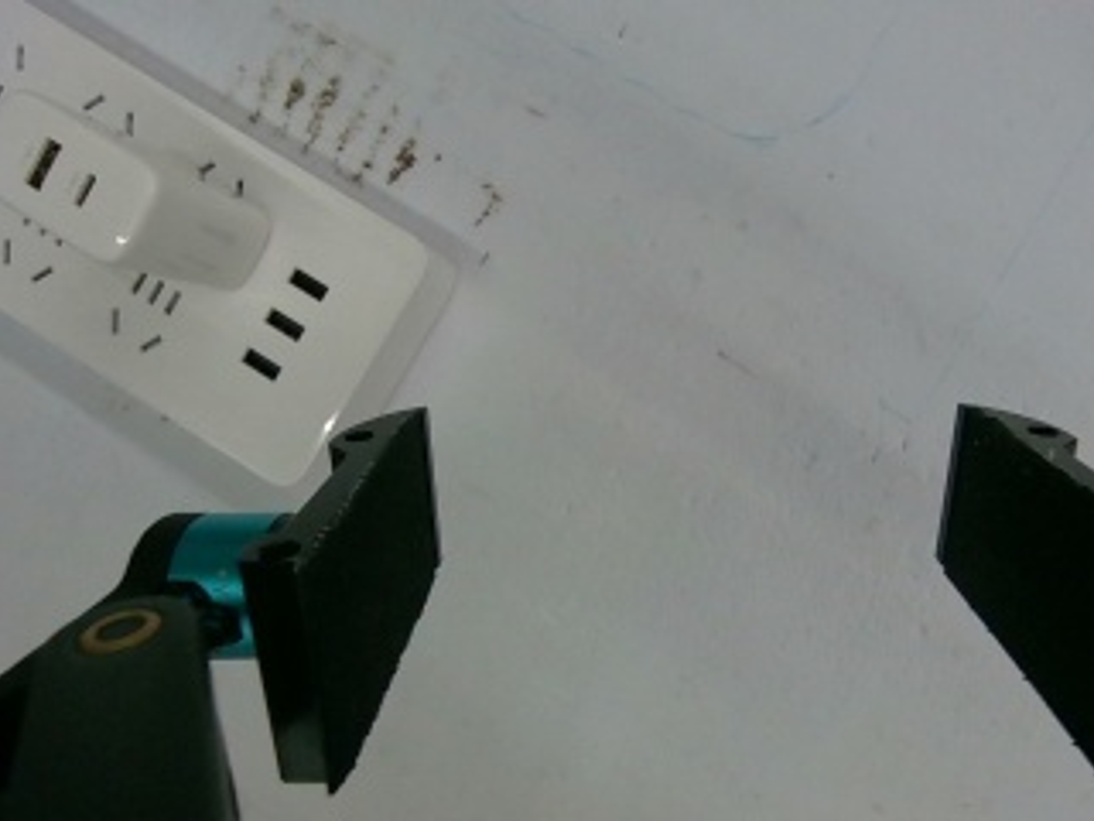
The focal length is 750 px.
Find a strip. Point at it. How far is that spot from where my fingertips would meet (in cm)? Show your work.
Where the fingertips would meet: at (669, 452), depth: about 11.2 cm
Strip: at (333, 360), depth: about 22.0 cm
Ahead = object depth - fingertip depth = 22.0 - 11.2 = 10.8 cm
Right of the fingertips: about -9.1 cm
Down from the fingertips: about -2.1 cm
Straight-line distance = sqrt(ahead^2 + right^2 + down^2) = sqrt(10.8^2 + (-9.1)^2 + (-2.1)^2) = 14.3 cm
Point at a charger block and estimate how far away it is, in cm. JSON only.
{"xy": [117, 213], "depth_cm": 17.9}
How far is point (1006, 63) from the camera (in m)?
0.236
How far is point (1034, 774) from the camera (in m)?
0.231
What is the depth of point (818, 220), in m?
0.239
